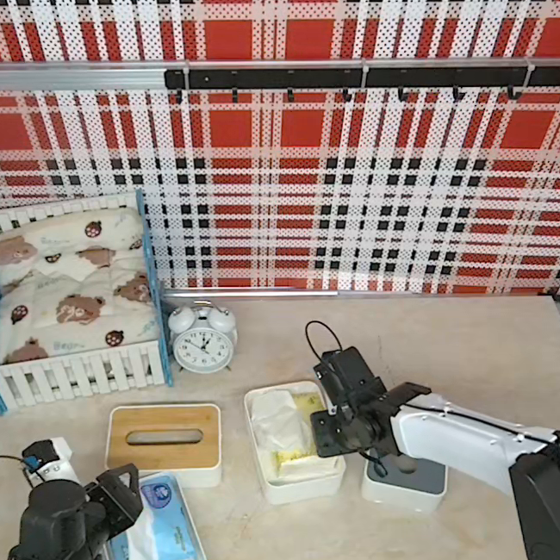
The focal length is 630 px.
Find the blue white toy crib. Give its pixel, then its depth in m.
(69, 303), 1.089 m
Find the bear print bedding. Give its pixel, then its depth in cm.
(65, 285), 113.3 cm
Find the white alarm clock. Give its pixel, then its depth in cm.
(205, 335), 106.1 cm
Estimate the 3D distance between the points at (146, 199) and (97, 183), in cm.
8.8
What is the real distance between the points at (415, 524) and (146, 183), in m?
0.719
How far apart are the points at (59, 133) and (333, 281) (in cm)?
58.1
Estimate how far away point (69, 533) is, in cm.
63.7
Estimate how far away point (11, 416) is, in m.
1.066
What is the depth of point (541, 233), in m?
1.166
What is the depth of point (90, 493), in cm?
74.0
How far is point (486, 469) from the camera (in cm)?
59.2
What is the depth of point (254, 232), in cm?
119.8
